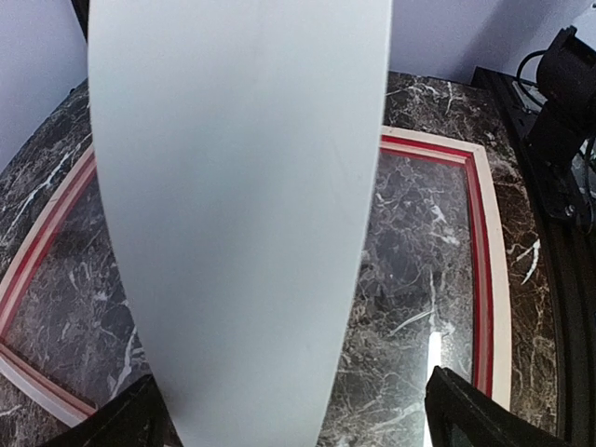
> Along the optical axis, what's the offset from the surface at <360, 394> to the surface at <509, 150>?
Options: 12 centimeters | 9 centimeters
12 centimeters
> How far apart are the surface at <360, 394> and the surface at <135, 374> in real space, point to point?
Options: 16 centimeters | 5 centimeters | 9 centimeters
16 centimeters
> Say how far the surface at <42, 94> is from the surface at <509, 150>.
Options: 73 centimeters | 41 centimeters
73 centimeters
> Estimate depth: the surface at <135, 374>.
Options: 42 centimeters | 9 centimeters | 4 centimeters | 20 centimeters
20 centimeters
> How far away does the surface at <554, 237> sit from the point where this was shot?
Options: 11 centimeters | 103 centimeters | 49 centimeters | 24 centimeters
24 centimeters
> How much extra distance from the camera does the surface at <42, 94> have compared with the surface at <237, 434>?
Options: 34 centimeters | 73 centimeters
34 centimeters
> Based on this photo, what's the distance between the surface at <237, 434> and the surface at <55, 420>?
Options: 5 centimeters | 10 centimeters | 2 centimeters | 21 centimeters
21 centimeters
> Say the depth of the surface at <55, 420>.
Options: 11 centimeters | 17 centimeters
17 centimeters
